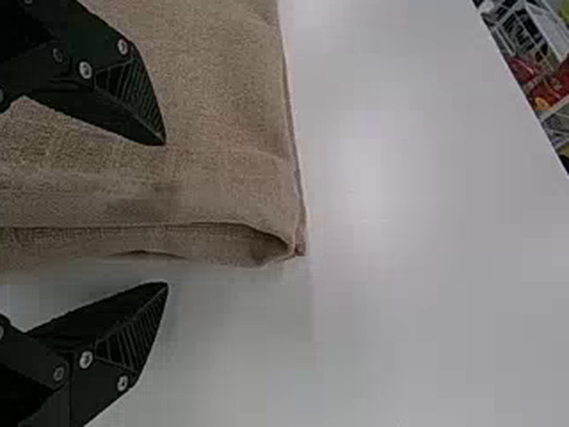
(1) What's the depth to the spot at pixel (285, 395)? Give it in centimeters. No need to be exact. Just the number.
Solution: 20
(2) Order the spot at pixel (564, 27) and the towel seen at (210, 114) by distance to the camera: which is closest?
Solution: towel seen at (210, 114)
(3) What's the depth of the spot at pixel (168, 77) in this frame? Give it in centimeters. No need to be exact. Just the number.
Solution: 26
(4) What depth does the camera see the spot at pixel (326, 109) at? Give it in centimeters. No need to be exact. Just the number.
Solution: 32
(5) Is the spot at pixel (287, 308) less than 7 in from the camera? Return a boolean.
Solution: False
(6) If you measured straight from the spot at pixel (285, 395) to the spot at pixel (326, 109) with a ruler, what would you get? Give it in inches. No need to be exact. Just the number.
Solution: 9
